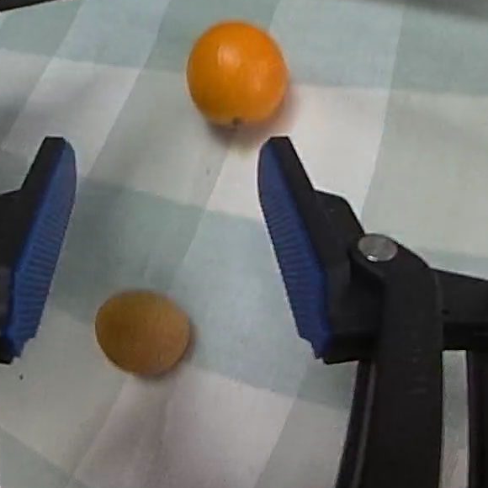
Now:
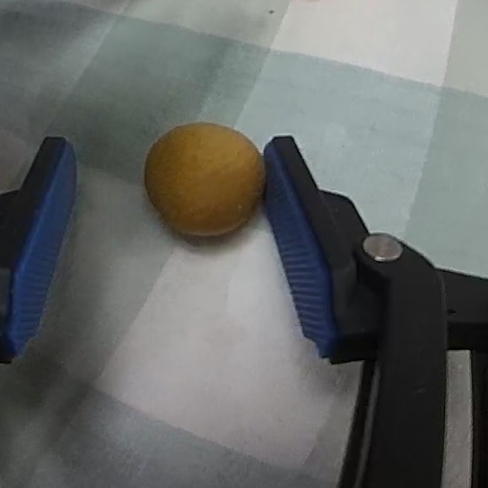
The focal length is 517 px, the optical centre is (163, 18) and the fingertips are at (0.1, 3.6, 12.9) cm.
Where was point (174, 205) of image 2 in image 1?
[116, 356]
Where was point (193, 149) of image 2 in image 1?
[133, 314]
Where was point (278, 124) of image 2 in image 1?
[208, 279]
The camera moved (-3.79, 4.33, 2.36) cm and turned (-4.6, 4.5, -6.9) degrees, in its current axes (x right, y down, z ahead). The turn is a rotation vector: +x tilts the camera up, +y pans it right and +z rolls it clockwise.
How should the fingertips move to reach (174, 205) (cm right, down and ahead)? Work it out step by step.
Same point in image 1: (116, 356)
Lens distortion: too large to triangulate
Depth by eye ≈ 10.7 cm
Right of the camera ≈ 0.2 cm
Down from the camera ≈ 4.1 cm
From the fingertips = (right, down, depth) - fingertips = (0.2, 4.1, 10.7) - (0.1, 3.6, 12.9) = (0.1, 0.5, -2.2) cm
Is that point where the fingertips would close? yes
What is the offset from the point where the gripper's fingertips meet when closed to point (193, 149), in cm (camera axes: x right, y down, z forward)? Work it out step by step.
Same point in image 1: (133, 314)
Lens distortion: too large to triangulate
Depth by eye ≈ 11.0 cm
Right of the camera = (x - centre x) · depth / focal length = (193 - 163) · 11.0 / 517 = 0.6 cm
Down from the camera = (y - centre y) · depth / focal length = (149 - 18) · 11.0 / 517 = 2.8 cm
From the fingertips = (right, down, depth) - fingertips = (0.6, 2.8, 11.0) - (0.1, 3.6, 12.9) = (0.5, -0.8, -1.9) cm
Is that point where the fingertips would close? maybe
